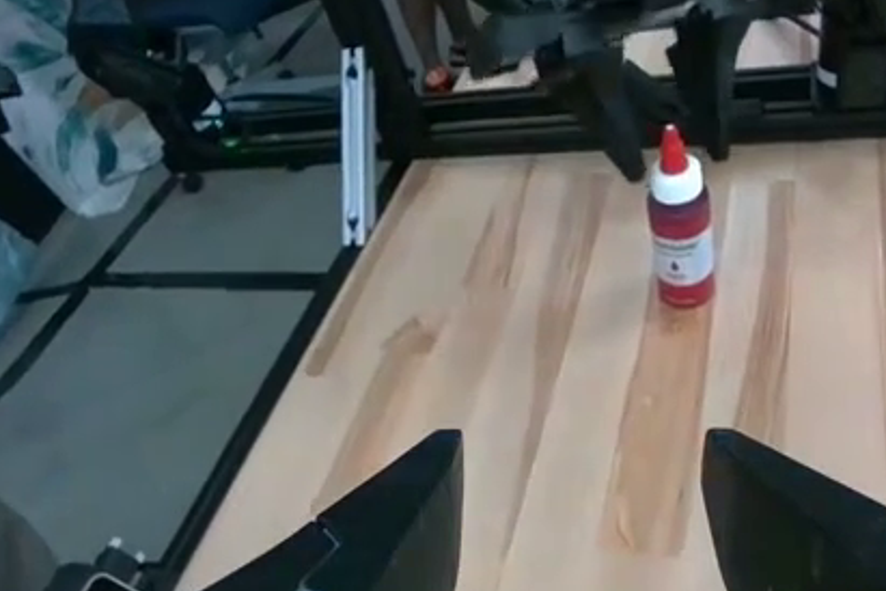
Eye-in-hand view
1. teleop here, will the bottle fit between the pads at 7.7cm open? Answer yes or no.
Yes
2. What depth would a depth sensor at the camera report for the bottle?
~38.1cm
